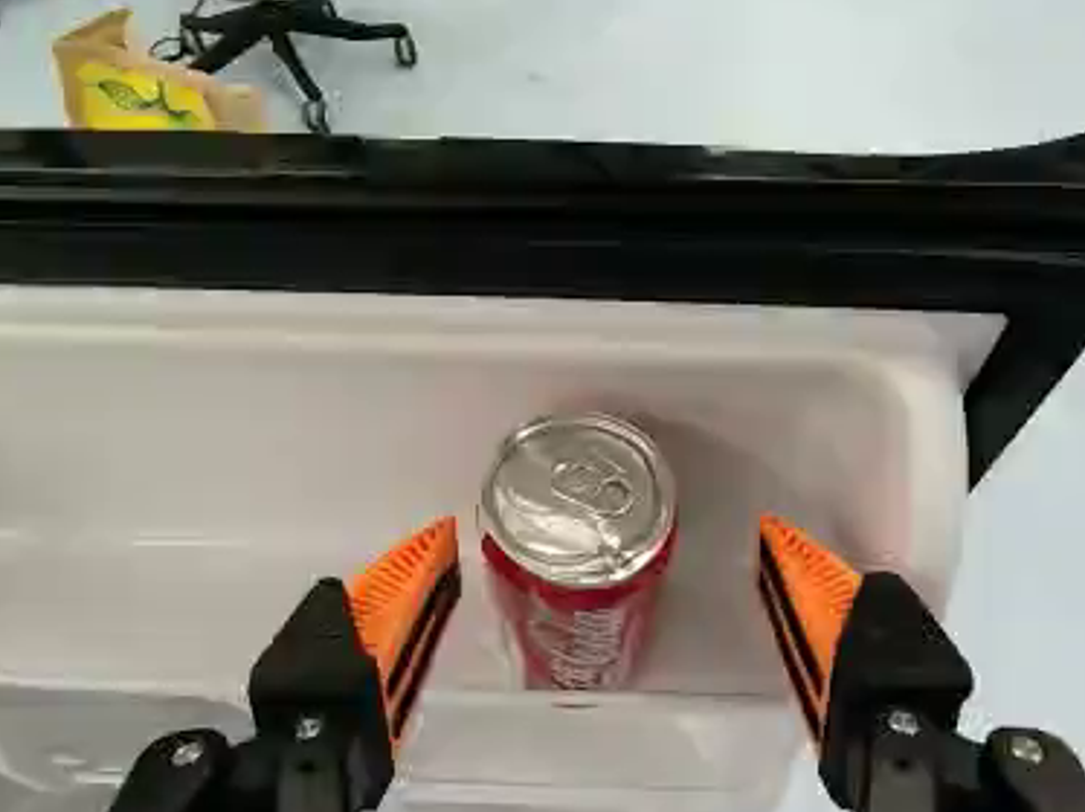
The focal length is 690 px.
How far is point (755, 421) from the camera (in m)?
0.209
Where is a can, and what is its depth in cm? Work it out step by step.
Position in the image: (578, 506)
Edges: (485, 552), (671, 552)
Size in the image = 671 − 485 = 186 px
True size ≈ 4.8 cm
Distance from the camera = focal length × true size / size in the image = 690 × 4.8 / 186 = 17.8 cm
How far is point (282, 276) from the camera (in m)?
0.175
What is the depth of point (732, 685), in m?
0.239
